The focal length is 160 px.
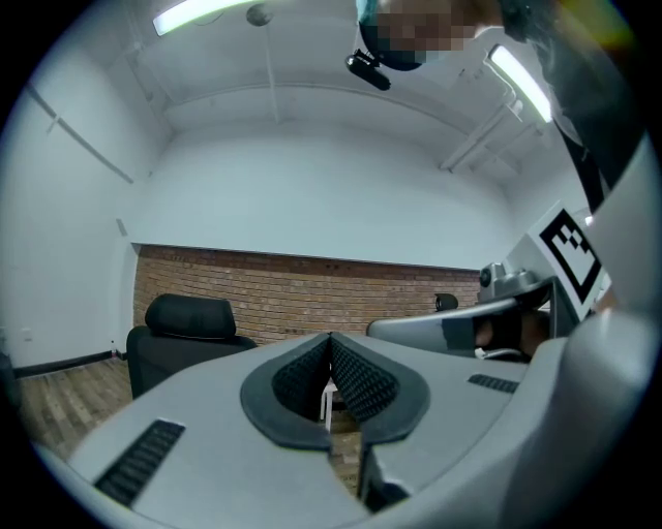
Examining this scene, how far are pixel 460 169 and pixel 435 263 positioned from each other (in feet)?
5.47

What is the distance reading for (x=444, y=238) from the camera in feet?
4.58

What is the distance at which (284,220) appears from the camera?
1242 millimetres

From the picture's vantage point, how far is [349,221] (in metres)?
1.30

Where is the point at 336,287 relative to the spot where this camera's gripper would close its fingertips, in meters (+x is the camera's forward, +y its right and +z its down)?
(1.206, 0.068, 0.196)

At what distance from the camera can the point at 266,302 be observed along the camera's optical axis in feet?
4.04

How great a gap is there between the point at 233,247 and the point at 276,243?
14.52 inches

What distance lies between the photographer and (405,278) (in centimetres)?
139.8

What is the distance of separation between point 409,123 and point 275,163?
162.6 cm

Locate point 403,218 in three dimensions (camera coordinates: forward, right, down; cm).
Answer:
(137.4, 72.5, -38.3)

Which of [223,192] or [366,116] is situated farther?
[366,116]

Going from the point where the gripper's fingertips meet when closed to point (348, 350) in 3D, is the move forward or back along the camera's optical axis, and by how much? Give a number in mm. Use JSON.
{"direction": "back", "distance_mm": 23}

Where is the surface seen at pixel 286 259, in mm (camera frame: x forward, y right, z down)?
(1317, -360, 11)

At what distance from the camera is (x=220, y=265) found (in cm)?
124.4

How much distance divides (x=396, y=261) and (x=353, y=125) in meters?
1.67

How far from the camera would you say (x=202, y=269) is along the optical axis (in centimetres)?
121.3

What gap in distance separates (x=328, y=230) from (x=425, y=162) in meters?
1.60

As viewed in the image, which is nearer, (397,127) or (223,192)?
(223,192)

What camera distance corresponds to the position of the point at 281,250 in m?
1.20

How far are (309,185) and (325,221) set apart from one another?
1.254 ft

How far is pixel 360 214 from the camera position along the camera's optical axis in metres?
1.33

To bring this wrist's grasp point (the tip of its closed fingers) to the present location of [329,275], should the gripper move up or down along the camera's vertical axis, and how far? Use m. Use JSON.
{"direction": "down", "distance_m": 0.091}

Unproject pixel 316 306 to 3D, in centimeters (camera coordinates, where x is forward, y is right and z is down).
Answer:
(126.7, -9.8, 40.0)

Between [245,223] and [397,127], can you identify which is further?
[397,127]

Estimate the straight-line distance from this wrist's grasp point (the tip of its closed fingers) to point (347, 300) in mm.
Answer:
1241
